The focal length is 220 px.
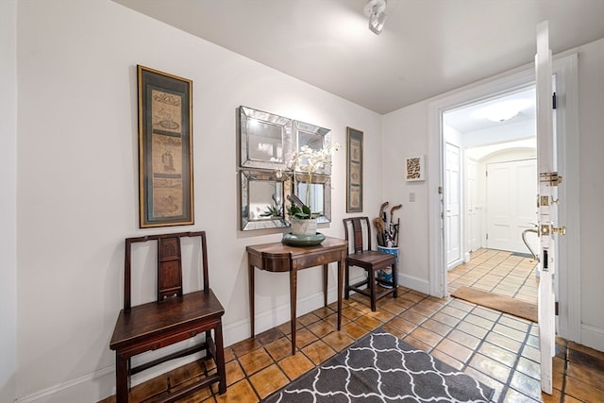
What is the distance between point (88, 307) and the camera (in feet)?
4.36

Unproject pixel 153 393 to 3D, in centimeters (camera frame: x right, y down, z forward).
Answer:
(-93, 119, 139)

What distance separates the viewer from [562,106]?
188 cm

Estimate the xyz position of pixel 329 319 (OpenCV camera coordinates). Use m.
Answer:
(0.28, 1.18, 2.22)

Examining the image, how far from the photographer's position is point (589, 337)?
1.78 meters

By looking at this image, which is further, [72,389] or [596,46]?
[596,46]

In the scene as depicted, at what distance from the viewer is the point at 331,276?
258cm

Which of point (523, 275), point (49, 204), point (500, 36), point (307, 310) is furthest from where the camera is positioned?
point (523, 275)

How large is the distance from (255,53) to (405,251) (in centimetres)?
288

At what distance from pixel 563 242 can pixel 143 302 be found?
3311 mm

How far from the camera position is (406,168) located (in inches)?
117

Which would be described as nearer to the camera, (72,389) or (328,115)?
(72,389)

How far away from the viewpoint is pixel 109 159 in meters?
1.39

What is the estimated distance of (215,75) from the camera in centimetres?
179

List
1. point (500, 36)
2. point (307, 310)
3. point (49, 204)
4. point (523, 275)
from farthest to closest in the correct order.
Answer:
point (523, 275)
point (307, 310)
point (500, 36)
point (49, 204)

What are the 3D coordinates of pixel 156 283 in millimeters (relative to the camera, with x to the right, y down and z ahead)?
(-998, 562, 1525)

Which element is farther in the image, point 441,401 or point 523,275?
point 523,275

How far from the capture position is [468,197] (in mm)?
4582

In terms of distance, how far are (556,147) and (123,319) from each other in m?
3.47

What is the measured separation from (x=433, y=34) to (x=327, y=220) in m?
1.82

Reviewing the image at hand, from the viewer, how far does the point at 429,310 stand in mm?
2367

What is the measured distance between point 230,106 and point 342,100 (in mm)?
1459

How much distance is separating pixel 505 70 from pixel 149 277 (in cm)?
353
